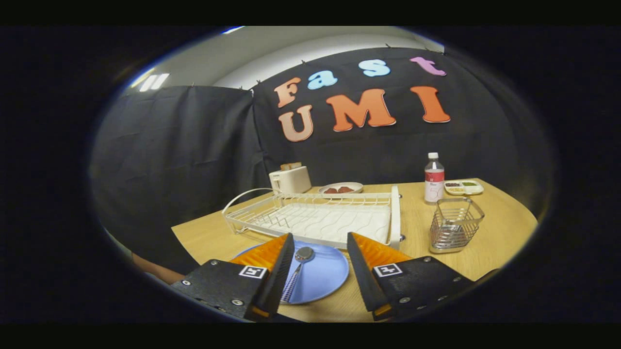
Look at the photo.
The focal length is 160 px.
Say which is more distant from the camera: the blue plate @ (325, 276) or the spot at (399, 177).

the spot at (399, 177)

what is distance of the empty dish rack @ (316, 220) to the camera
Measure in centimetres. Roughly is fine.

roughly 44 cm

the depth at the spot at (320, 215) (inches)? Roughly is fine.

roughly 18 in

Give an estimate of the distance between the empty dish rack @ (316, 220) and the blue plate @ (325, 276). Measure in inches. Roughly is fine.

roughly 10 in

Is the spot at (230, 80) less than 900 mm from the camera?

no

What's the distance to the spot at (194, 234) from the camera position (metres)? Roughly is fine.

roughly 0.42 m

